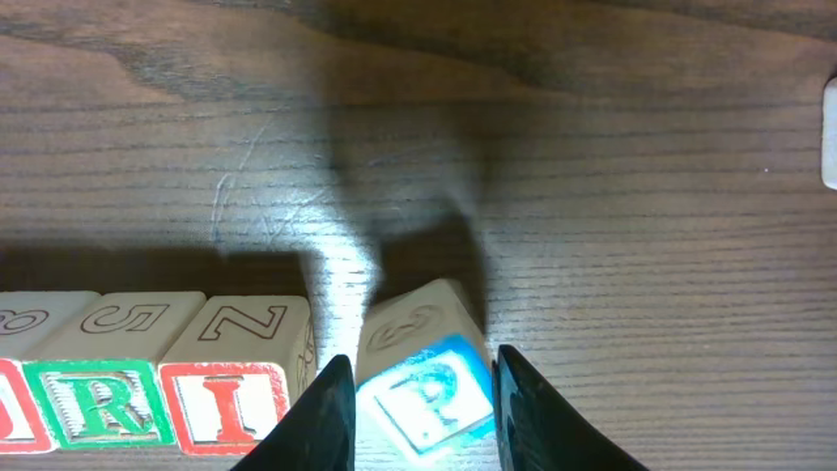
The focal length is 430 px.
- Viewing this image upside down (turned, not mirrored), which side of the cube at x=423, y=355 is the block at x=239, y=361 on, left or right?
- Right.
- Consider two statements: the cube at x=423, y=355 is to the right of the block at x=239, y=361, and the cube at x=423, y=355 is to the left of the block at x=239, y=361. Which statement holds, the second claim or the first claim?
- The first claim.
